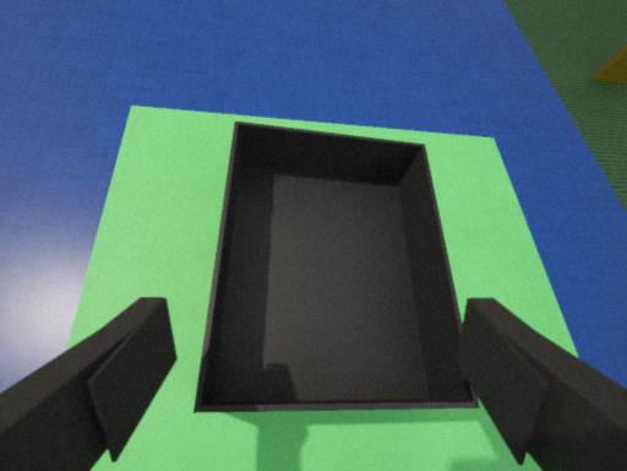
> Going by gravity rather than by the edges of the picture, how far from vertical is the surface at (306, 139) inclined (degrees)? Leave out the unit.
1
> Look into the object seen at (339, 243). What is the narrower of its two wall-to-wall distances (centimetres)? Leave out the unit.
11.1
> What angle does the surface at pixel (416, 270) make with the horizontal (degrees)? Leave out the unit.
89
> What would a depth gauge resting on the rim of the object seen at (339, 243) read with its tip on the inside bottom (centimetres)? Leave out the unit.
3.8
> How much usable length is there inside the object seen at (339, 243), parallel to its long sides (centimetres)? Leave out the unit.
13.9
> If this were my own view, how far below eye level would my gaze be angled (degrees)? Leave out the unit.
63
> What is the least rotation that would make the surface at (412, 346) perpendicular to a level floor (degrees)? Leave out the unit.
90
